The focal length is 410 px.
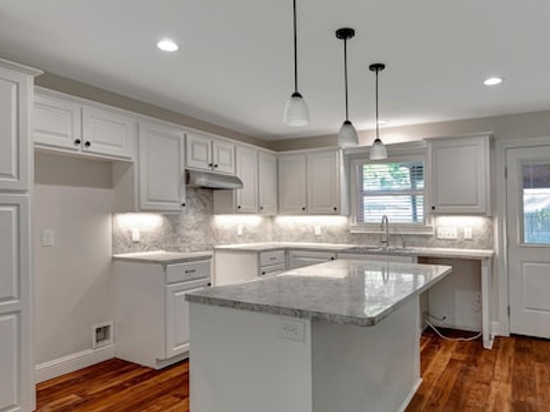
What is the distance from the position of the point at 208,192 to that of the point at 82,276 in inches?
65.3

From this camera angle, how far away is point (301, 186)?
523cm

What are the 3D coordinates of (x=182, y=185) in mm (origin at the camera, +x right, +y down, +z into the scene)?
(-889, -196, 4017)

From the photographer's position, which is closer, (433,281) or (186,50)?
(433,281)

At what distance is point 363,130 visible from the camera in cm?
495

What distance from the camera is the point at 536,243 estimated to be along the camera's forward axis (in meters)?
4.00

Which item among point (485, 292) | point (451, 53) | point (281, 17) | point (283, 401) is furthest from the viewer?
point (485, 292)

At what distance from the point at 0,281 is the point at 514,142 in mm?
4500

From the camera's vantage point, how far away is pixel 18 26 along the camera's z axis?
2.40 m

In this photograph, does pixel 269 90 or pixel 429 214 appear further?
pixel 429 214

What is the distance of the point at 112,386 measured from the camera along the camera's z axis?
3.10m

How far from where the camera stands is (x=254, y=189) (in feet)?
16.3

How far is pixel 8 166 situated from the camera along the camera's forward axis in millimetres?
2449

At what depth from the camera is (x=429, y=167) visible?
4392mm

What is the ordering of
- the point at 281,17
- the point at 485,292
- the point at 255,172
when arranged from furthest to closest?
the point at 255,172 > the point at 485,292 > the point at 281,17

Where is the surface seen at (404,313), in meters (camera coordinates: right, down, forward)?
(0.87, 0.72, 2.66)

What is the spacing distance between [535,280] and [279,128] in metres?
3.24

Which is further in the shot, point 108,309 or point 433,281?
point 108,309

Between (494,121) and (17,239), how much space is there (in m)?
4.35

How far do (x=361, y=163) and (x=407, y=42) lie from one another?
2.59 m

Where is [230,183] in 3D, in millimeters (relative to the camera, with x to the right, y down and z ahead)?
(-462, -230, 4385)

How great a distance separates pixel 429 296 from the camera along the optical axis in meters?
4.55

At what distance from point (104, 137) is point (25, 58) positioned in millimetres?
729
